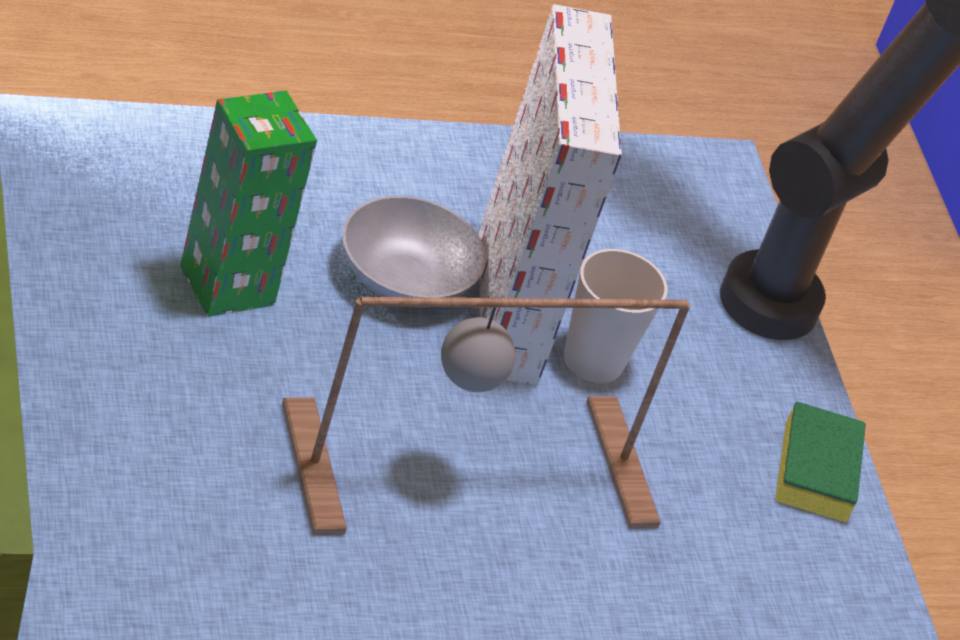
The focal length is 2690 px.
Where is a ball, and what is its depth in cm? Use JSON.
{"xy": [478, 355], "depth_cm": 236.3}
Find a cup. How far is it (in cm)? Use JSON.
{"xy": [610, 329], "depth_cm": 256.8}
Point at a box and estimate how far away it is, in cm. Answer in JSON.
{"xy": [552, 182], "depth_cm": 242.6}
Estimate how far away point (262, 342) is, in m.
2.56
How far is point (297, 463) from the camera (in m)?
2.45
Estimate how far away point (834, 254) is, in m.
4.11
